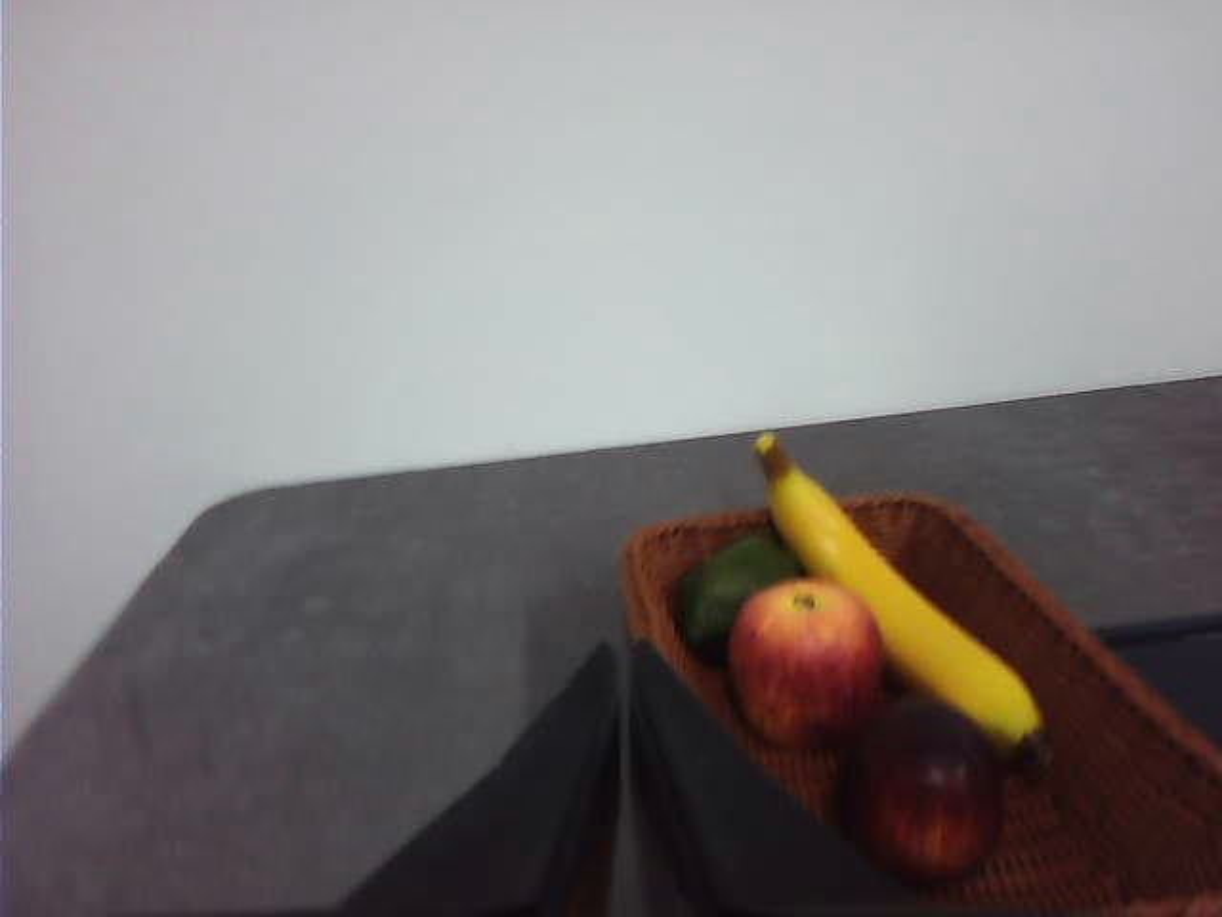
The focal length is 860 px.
Suppose the picture is shown in a mirror. Does the yellow banana then appear on the left?
(a) yes (b) no
a

Tallying items from right to left across the image, does the yellow banana get tallied before the green fruit near (x=718, y=583)?
(a) yes (b) no
a

From the viewpoint of someone looking back toward the camera, is the wicker basket near (x=1117, y=831) on their right or left?
(a) right (b) left
b

